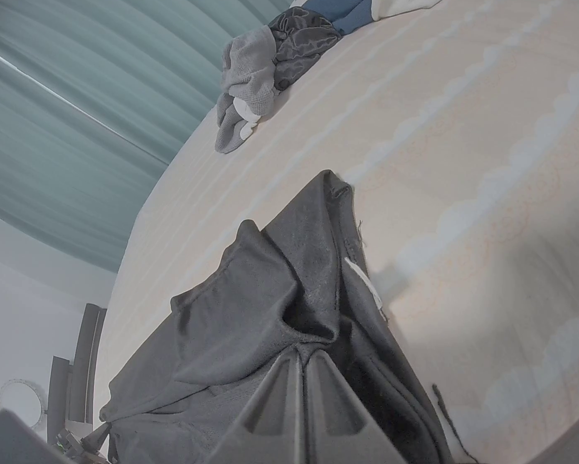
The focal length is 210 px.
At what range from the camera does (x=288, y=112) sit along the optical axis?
29.0cm

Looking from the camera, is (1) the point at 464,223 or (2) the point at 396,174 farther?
(2) the point at 396,174

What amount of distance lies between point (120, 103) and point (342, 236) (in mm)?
1860

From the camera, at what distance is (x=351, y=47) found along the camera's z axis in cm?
27.0

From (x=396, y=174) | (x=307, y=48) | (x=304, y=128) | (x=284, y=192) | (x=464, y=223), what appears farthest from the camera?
(x=307, y=48)

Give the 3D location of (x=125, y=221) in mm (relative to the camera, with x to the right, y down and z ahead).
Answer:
(-1626, -115, 1835)

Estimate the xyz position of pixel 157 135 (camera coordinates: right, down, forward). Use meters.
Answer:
(-0.985, -0.727, 1.394)

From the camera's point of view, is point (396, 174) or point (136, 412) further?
point (136, 412)

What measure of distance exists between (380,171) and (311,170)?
0.068 meters

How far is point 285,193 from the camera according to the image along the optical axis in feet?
0.660

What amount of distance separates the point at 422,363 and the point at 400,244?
0.202 ft

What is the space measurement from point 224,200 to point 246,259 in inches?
6.22

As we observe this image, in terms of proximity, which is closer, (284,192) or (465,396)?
(465,396)

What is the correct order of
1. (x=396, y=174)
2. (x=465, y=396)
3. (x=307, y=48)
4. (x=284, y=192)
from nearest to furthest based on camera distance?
(x=465, y=396)
(x=396, y=174)
(x=284, y=192)
(x=307, y=48)

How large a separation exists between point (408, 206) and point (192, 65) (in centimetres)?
165.6

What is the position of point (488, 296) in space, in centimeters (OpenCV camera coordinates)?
(8.6, 2.7, 6.9)

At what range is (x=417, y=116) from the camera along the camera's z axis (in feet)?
0.446

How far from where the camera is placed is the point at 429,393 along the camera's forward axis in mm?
66

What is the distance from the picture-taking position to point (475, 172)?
0.093 meters

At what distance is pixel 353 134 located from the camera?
175 mm

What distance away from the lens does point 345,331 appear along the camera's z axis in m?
0.094

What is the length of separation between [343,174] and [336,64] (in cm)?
23.5

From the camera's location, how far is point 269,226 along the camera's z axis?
0.553 feet
